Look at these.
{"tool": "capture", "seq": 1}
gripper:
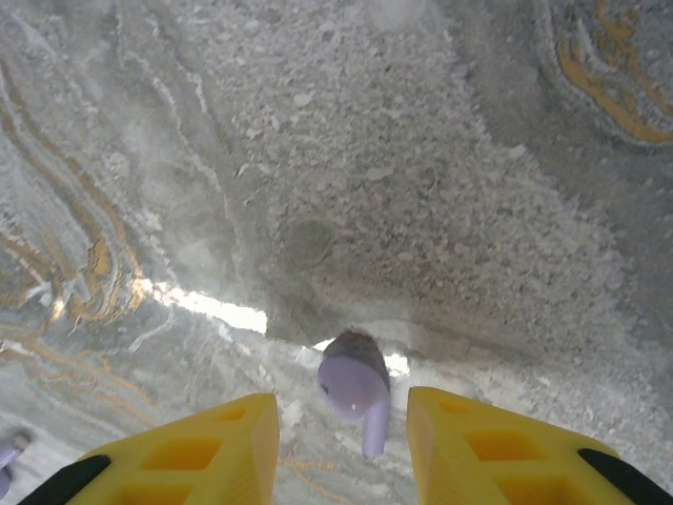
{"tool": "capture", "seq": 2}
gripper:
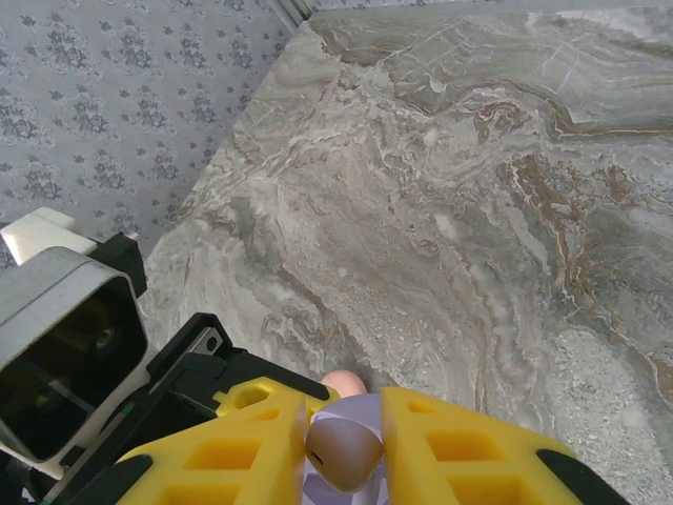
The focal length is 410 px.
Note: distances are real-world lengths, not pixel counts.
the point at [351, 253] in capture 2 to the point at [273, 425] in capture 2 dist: 35.9 centimetres
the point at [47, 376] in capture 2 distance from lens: 10.3 centimetres
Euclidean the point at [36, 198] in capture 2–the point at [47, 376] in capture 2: 59.6 centimetres
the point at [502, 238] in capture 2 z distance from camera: 34.8 centimetres
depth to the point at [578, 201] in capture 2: 32.6 centimetres
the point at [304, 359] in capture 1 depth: 11.1 centimetres
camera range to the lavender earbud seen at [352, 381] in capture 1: 10.1 centimetres
